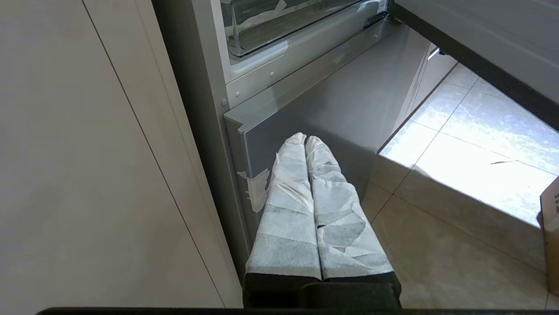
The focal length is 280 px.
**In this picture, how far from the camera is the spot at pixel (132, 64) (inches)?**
Around 12.9 in.

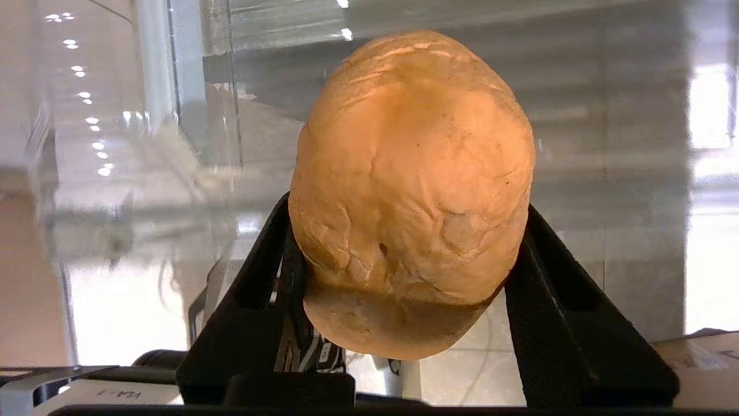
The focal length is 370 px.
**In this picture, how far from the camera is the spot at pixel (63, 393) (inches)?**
Around 19.2 in.

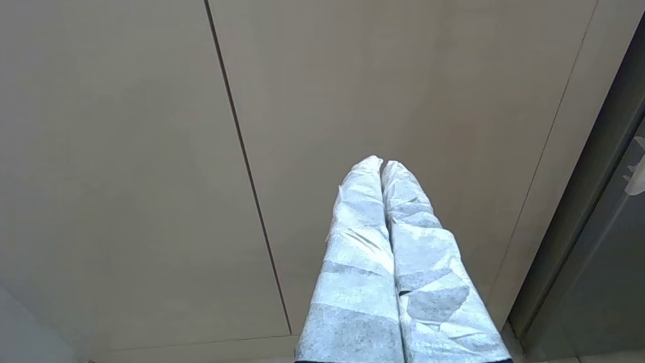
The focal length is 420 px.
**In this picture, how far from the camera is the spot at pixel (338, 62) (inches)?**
Around 20.9 in.

